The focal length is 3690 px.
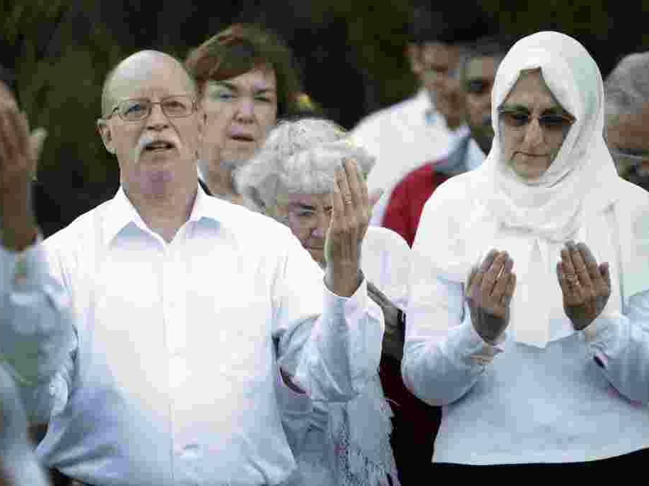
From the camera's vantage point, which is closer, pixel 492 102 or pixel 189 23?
pixel 492 102

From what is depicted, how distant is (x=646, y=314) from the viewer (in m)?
11.2

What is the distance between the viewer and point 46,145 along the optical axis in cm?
1816

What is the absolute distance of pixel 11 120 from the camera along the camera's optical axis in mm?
8848

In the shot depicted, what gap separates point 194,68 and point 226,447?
3478 millimetres

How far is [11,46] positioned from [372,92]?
2.91 metres

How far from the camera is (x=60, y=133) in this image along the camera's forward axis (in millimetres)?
18176

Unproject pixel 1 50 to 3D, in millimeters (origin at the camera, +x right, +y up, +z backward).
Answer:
(-1607, 958, -18370)

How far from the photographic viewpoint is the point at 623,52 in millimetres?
18731

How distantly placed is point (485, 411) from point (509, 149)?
92 centimetres

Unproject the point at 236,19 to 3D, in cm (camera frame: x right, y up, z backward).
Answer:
(-46, 117, -1936)

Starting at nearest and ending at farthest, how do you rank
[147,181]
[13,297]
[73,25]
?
[13,297]
[147,181]
[73,25]

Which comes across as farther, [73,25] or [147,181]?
[73,25]

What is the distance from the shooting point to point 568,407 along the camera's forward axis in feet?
36.4

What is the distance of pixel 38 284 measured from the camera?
364 inches

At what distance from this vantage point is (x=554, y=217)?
1150 centimetres

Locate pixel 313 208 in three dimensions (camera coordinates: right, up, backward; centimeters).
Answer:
(-4, 12, -1220)

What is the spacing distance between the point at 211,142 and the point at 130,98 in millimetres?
2316

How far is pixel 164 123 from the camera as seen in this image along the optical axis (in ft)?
36.5

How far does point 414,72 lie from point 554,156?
6.68m

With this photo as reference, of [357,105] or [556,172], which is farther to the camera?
[357,105]

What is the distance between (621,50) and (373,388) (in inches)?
286

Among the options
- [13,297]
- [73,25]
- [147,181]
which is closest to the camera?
[13,297]
